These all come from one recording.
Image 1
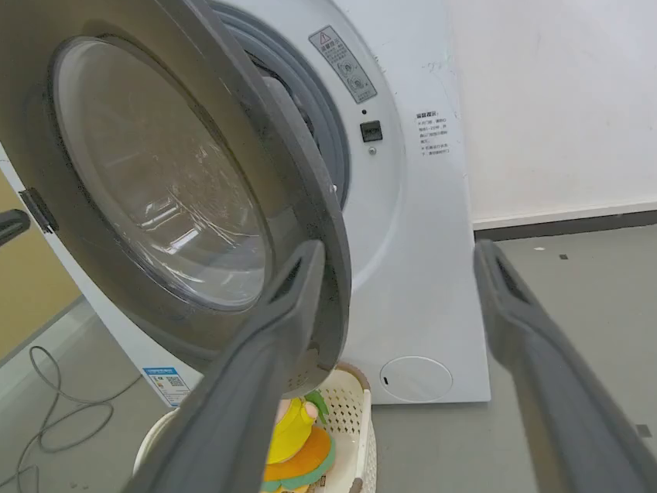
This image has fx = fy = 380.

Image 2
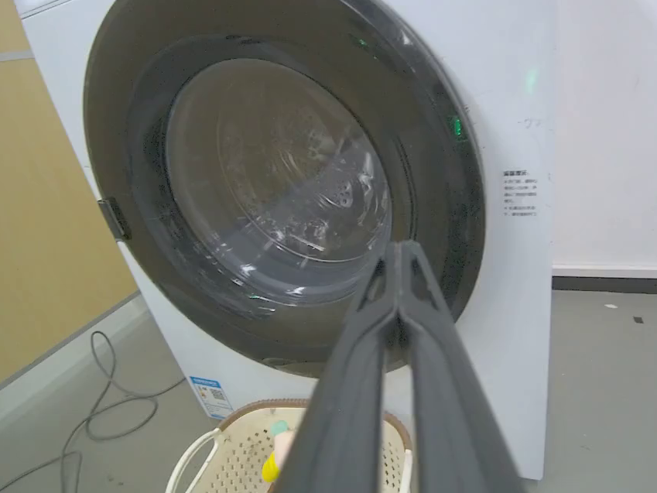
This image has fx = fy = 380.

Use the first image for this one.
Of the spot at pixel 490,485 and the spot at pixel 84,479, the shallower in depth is the spot at pixel 490,485.
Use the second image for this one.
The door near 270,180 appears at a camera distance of 20 inches.
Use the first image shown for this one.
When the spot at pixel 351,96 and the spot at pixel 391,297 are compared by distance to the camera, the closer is the spot at pixel 351,96.
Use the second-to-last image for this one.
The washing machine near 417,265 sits 19 inches from the camera.
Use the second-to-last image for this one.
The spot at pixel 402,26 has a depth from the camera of 13 inches.
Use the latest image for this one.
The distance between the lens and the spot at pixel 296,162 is 18 inches.
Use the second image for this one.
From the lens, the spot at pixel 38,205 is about 41 inches away.
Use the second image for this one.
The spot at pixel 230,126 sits 19 inches from the camera.
